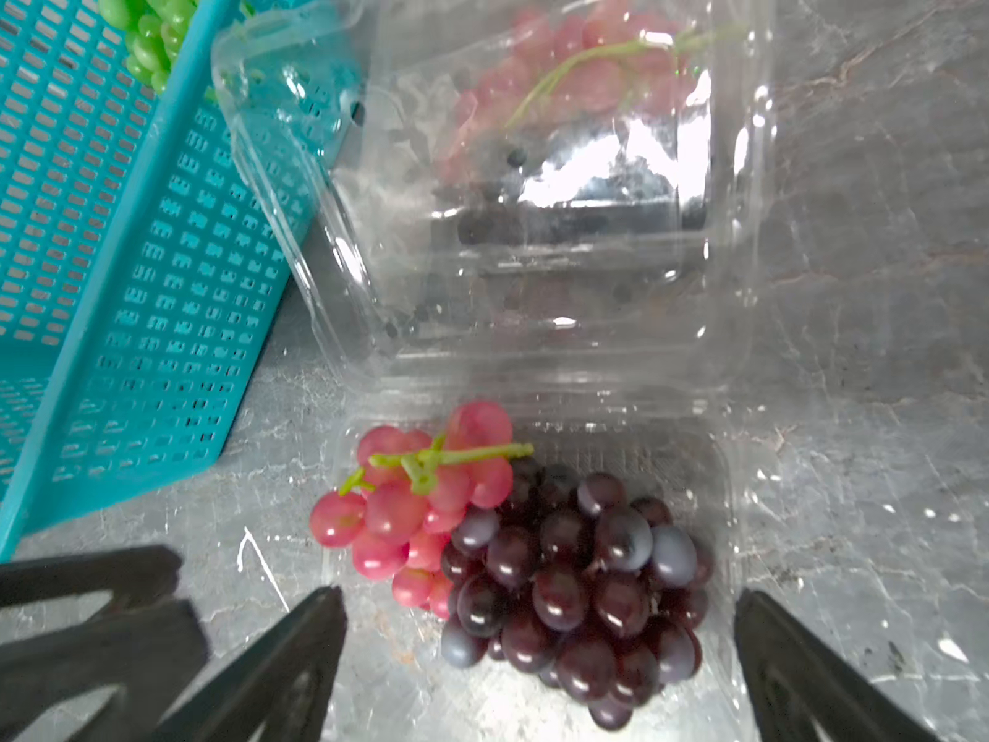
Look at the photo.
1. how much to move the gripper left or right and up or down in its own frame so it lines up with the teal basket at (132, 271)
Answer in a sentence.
It's 187 mm left and 42 mm up in the gripper's frame.
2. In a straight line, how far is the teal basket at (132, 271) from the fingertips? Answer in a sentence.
It measures 228 mm.
